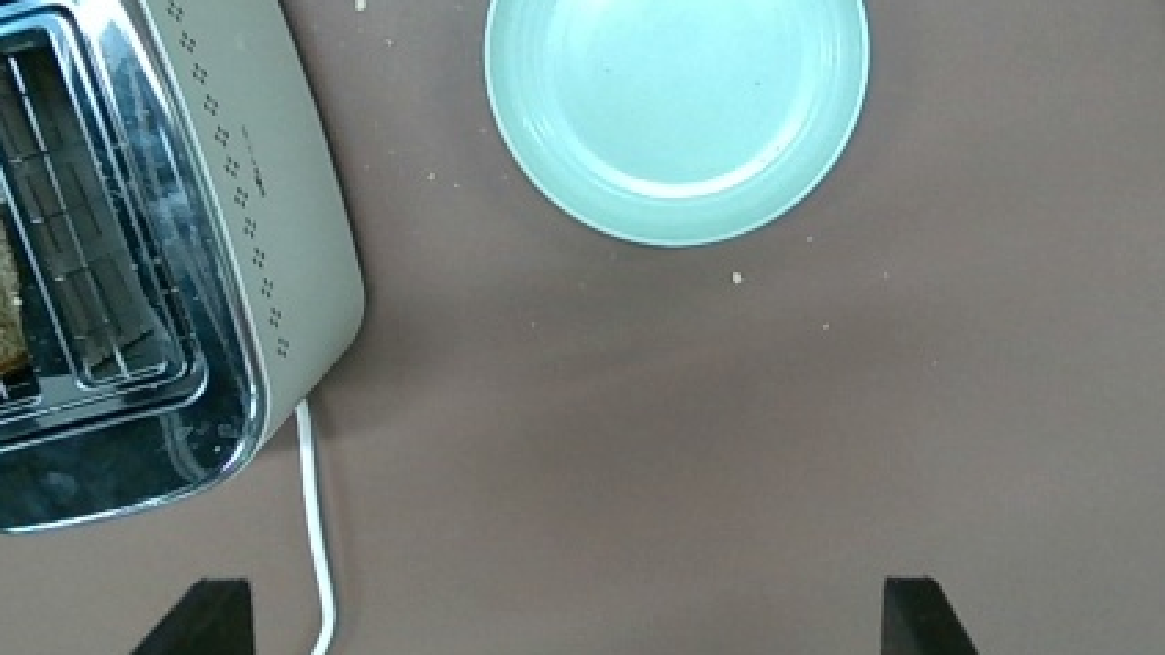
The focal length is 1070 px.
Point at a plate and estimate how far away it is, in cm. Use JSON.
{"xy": [676, 34], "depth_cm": 56.4}
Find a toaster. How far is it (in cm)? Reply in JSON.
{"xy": [100, 50], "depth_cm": 39.4}
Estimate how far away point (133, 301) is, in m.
0.417
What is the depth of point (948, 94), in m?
0.578
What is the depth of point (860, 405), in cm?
60.8
